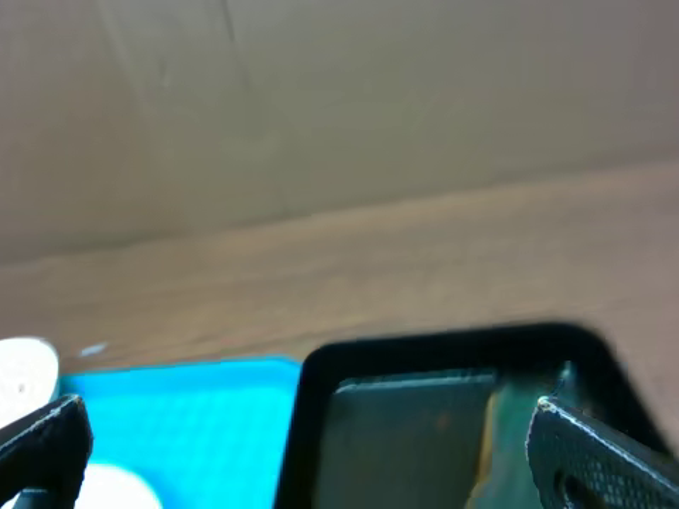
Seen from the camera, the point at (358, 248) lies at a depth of 53.3 centimetres.
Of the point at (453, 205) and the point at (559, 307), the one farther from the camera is the point at (453, 205).
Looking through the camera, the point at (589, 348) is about 29.1 centimetres away.
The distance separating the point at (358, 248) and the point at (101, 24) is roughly 40.8 centimetres.
